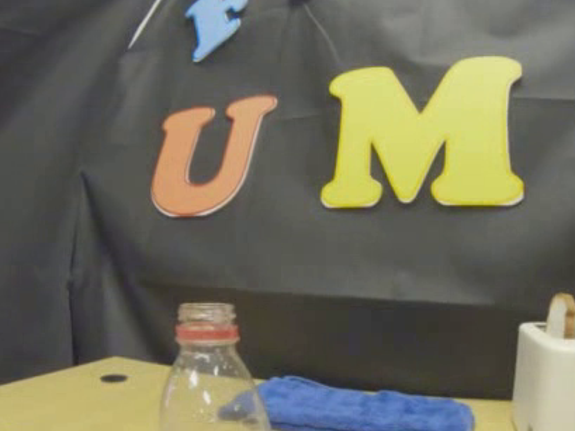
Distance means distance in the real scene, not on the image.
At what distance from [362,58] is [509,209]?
46.8 cm

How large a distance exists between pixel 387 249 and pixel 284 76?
0.530 meters

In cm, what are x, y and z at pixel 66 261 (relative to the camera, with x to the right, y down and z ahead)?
(-69.6, 11.2, 128.1)

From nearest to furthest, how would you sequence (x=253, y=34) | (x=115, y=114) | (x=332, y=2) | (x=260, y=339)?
1. (x=260, y=339)
2. (x=332, y=2)
3. (x=253, y=34)
4. (x=115, y=114)

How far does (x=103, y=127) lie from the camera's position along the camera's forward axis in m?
1.392

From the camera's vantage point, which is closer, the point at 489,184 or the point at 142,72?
the point at 489,184

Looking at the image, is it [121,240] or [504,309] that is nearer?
[504,309]

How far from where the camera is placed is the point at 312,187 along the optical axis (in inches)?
32.33

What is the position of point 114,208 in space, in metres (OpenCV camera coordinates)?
(-0.483, -0.045, 1.194)

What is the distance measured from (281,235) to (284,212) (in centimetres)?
4.8

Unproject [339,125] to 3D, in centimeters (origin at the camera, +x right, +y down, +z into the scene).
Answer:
(8.6, -18.9, 82.3)

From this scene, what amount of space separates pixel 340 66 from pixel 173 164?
1.559ft

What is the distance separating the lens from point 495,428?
1.545 ft

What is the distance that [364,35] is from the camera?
87.2cm

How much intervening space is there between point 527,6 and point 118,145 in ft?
3.663

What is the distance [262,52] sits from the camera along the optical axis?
106.0cm

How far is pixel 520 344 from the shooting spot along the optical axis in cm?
49.4

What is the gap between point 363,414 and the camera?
52.1 centimetres

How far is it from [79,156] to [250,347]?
0.962 meters

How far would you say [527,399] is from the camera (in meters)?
0.416

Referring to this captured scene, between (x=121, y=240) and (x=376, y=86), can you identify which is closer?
(x=376, y=86)

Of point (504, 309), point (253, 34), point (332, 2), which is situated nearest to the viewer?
point (504, 309)

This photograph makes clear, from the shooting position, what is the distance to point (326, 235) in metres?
0.772
